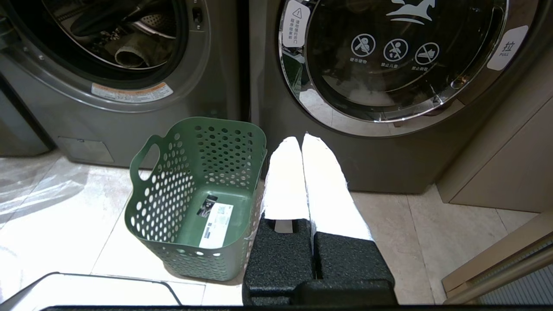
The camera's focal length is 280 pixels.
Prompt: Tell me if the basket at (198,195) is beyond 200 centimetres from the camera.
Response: no

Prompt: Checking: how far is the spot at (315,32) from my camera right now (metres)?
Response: It's about 0.621 metres away.

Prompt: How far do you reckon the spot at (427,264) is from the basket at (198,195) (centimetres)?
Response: It's about 79.0 centimetres.

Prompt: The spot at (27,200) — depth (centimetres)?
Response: Depth: 93.3 centimetres.

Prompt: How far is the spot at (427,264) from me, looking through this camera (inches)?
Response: 34.9 inches, roughly.

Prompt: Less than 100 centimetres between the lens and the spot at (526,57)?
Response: yes

